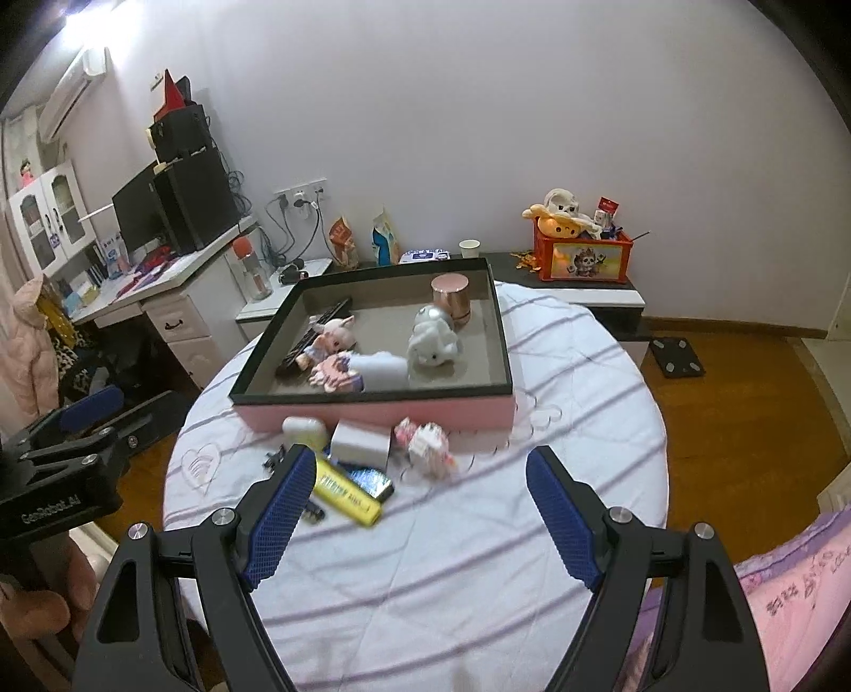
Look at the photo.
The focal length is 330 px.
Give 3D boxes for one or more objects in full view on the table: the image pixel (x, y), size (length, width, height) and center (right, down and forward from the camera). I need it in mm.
- pink and white toy: [426, 445]; [51, 31, 36]; [0, 84, 263] mm
- small white box: [365, 444]; [47, 36, 36]; [-54, 85, 274] mm

